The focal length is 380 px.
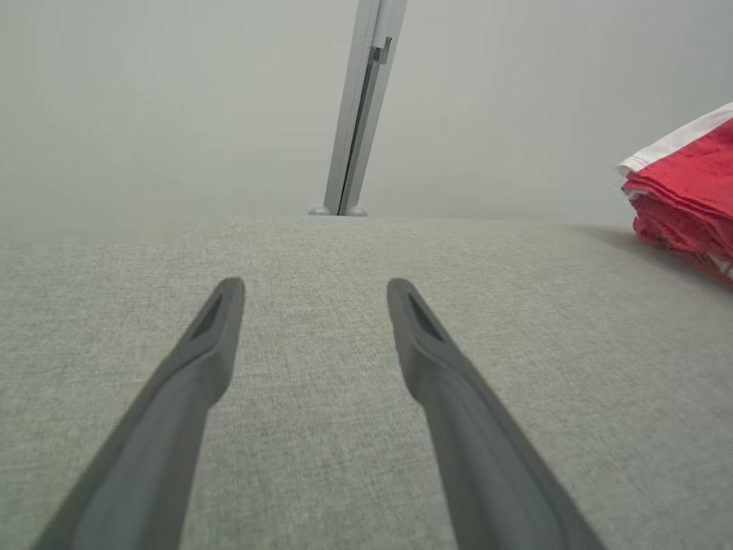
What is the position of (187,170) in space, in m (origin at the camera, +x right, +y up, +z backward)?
(-0.264, 0.154, -0.520)

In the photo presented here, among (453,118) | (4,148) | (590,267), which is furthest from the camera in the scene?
(453,118)

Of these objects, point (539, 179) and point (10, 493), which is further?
point (539, 179)

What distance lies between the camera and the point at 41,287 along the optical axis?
0.172 metres

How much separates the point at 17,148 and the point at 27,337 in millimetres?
463

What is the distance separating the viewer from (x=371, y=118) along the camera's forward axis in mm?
584

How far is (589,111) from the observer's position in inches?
27.95

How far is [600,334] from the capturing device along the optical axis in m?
0.235

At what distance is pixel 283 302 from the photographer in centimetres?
20.0

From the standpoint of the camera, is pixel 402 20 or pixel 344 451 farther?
pixel 402 20

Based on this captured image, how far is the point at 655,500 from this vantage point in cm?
14.9

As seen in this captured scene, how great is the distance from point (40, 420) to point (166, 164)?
0.475 m

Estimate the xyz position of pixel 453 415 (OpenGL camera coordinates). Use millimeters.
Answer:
(16, -25, -70)

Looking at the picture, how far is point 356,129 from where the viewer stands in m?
0.599

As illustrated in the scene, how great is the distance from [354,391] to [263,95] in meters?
0.476

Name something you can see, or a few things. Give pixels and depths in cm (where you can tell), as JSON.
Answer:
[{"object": "garment", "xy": [725, 190]}, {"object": "metal post", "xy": [363, 107], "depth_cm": 58.0}]

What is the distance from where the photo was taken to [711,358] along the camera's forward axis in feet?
0.784

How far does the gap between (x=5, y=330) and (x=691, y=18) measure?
1.010 m
